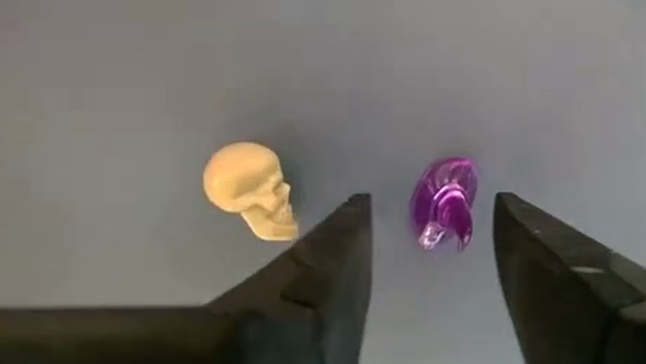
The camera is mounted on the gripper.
Could you estimate how far the purple decoration is from the camera in mm? Answer in a sentence.
Answer:
From the viewpoint of this photo, the purple decoration is 110 millimeters away.
Tell me if the cream skull would slide into a 28 millimeters opening without touching the sides. Return a boolean.
Answer:
true
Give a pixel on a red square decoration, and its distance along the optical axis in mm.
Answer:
I can't find the red square decoration in this picture.
